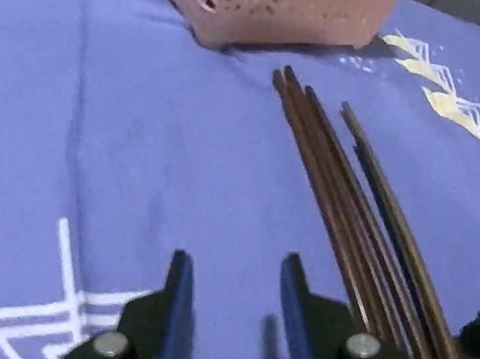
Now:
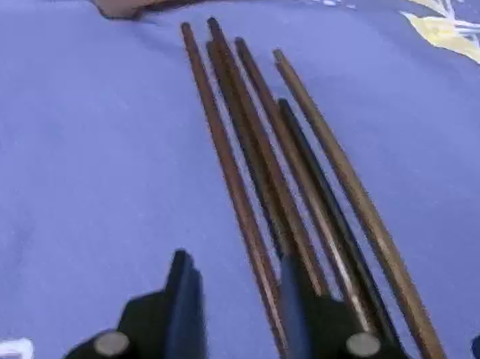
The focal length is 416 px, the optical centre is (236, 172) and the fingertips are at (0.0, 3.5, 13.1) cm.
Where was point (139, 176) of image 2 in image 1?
[249, 183]
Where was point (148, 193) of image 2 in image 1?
[257, 198]
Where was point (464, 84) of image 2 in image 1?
[460, 148]
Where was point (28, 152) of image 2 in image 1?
[155, 143]
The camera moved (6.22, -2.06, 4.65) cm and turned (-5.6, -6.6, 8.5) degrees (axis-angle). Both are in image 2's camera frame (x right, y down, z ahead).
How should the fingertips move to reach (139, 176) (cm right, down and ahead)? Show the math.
Match in image 1: (249, 183)
Lens distortion: small
With the camera's turn undone = (249, 183) rotated by (5.6, 6.6, -8.5) degrees = (296, 137)
Disparity in x = 296 - 139 = 157 px
Pixels from centre = 296 - 236 = 60 px
Depth = (focal length × move right - pixels from centre × move ahead) / disparity = (416 × 6.22 - 60 × 4.65) / 157 = (2587.52 - 279) / 157 = 2308.52 / 157 = 14.7 cm
Right of the camera = (x - centre x) × depth / focal length = (139 - 236) × 14.7 / 416 = -3.4 cm
Down from the camera = (y - centre y) × depth / focal length = (176 - 172) × 14.7 / 416 = 0.1 cm
From the fingertips = (right, down, depth) - fingertips = (-3.4, 0.1, 14.7) - (0.0, 3.5, 13.1) = (-3.4, -3.4, 1.6) cm
Between the fingers? no
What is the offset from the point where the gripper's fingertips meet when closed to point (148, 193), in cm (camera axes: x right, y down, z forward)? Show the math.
Match in image 1: (257, 198)
Lens distortion: small
With the camera's turn undone = (257, 198) rotated by (5.6, 6.6, -8.5) degrees = (306, 150)
Disparity in x = 306 - 148 = 158 px
Pixels from centre = 306 - 236 = 70 px
Depth = (focal length × move right - pixels from centre × move ahead) / disparity = (416 × 6.22 - 70 × 4.65) / 158 = (2587.52 - 325.5) / 158 = 2262.02 / 158 = 14.3 cm
Right of the camera = (x - centre x) × depth / focal length = (148 - 236) × 14.3 / 416 = -3.0 cm
Down from the camera = (y - centre y) × depth / focal length = (193 - 172) × 14.3 / 416 = 0.7 cm
From the fingertips = (right, down, depth) - fingertips = (-3.0, 0.7, 14.3) - (0.0, 3.5, 13.1) = (-3.0, -2.8, 1.2) cm
Between the fingers? no
